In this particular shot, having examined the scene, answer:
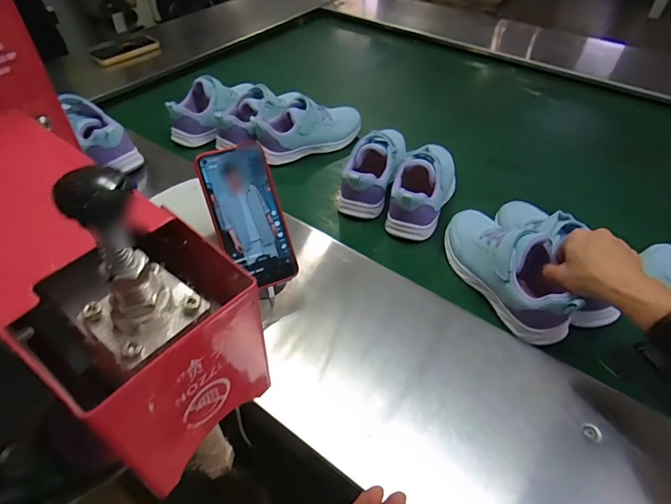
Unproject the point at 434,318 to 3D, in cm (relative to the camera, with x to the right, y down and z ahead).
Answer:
(11.6, 7.8, 50.1)

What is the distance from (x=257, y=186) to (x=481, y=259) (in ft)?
0.964

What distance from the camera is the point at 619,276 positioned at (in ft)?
1.402

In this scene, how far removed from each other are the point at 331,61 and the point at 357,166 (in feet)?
2.437

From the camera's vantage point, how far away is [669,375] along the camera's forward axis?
0.382 m

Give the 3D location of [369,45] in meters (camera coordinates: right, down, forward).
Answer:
(0.097, -0.592, 1.224)

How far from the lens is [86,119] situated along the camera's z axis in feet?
2.244

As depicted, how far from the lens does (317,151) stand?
791 millimetres

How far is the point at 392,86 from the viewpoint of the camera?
125.0cm

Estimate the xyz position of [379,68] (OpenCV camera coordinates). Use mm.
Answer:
(128, -532, 1239)

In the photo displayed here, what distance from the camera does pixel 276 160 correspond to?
76.0cm

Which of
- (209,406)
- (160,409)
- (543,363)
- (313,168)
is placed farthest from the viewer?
(313,168)

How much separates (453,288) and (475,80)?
2.502 ft

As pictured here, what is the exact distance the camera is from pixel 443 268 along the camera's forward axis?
0.596m

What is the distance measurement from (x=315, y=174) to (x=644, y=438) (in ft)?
2.017

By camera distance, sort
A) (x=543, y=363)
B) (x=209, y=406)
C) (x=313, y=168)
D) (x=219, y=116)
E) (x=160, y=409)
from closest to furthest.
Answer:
(x=160, y=409) → (x=209, y=406) → (x=543, y=363) → (x=219, y=116) → (x=313, y=168)

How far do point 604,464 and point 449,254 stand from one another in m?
0.293

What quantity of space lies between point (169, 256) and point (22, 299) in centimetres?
5.7

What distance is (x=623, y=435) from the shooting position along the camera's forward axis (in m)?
0.422

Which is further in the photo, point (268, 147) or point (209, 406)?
point (268, 147)

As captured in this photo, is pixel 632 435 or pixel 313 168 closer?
pixel 632 435

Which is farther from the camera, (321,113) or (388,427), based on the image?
(321,113)

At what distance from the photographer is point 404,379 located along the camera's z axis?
1.591 ft
